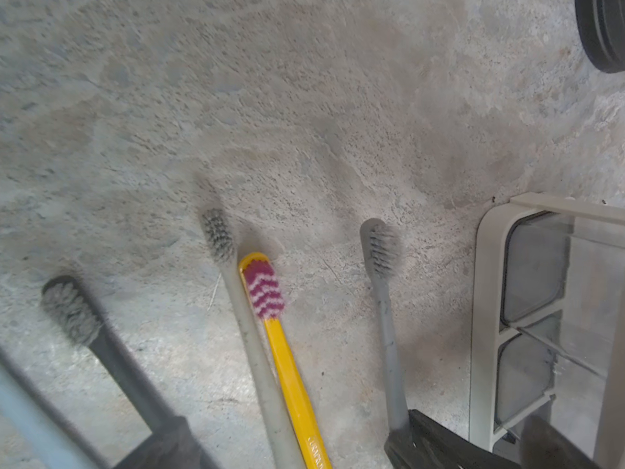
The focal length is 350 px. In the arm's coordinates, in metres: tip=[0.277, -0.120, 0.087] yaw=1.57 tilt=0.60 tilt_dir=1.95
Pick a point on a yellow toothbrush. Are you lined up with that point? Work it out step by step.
Yellow toothbrush: pixel (259, 278)
Spot straight below the gripper: (272, 317)
Error right in the picture ≈ -0.008 m
Error up in the picture ≈ 0.022 m
Picture right, in the arm's axes = (cos(yaw), sin(yaw)) = (cos(1.57), sin(1.57)) = (0.001, 1.000)
Picture up, in the arm's axes = (-sin(yaw), cos(yaw)) = (-1.000, 0.001)
Move = error right * picture right + error up * picture up = -0.008 * (0.001, 1.000) + 0.022 * (-1.000, 0.001) = (-0.022, -0.008) m
Target = tip + move = (0.277, -0.120) + (-0.022, -0.008) = (0.255, -0.128) m
Distance to move = sqrt((-0.022)^2 + (-0.008)^2) = 0.023 m
Lined up (within 0.02 m)? 0.023 >= 0.02, so no
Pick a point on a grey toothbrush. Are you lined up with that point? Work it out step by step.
Grey toothbrush: pixel (381, 243)
Spot straight below the gripper: (272, 317)
Error right in the picture ≈ 0.059 m
Error up in the picture ≈ 0.020 m
Picture right, in the arm's axes = (cos(yaw), sin(yaw)) = (cos(1.57), sin(1.57)) = (0.001, 1.000)
Picture up, in the arm's axes = (-sin(yaw), cos(yaw)) = (-1.000, 0.001)
Move = error right * picture right + error up * picture up = 0.059 * (0.001, 1.000) + 0.020 * (-1.000, 0.001) = (-0.020, 0.059) m
Target = tip + move = (0.277, -0.120) + (-0.020, 0.059) = (0.257, -0.061) m
Distance to move = sqrt((-0.020)^2 + 0.059^2) = 0.062 m
Lined up (within 0.02 m)? 0.062 >= 0.02, so no
